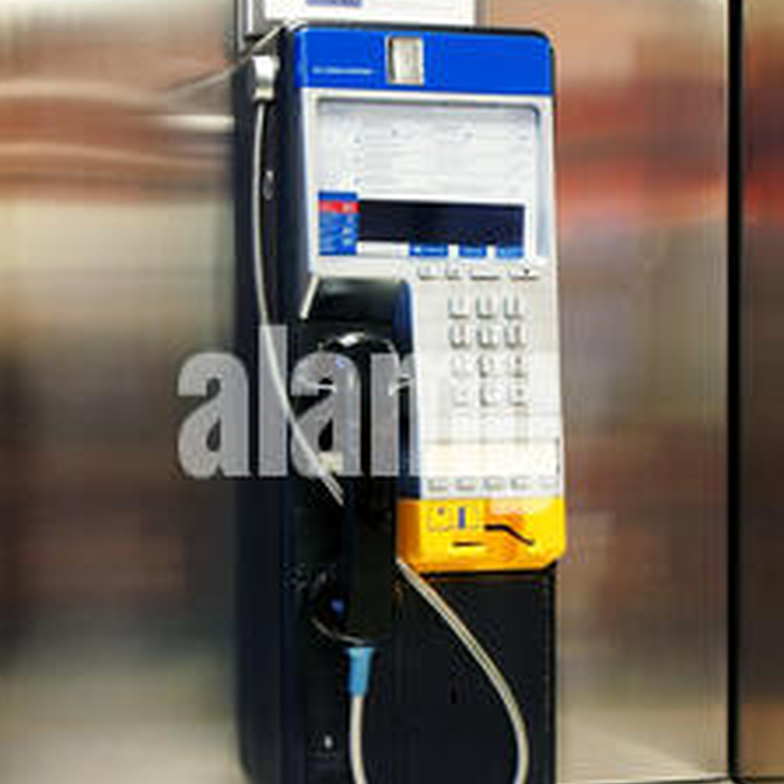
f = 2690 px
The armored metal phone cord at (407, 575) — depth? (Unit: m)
About 1.792 m.
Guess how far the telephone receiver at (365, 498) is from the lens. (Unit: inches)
About 69.1 in.
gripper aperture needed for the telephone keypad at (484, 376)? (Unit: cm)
About 8.9 cm.
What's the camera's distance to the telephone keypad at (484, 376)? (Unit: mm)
About 1789 mm.
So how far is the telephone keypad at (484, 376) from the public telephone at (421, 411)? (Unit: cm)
About 5.2 cm.
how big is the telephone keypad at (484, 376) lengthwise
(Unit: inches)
About 6.1 in.
